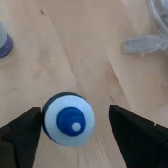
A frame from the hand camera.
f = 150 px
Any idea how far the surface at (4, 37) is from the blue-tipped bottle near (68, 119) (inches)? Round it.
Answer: 5
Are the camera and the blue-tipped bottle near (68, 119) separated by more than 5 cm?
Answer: Yep
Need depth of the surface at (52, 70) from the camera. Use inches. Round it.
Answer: 7
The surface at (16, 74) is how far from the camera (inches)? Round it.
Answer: 7
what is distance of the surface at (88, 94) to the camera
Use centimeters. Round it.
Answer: 18
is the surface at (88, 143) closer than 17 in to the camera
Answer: Yep
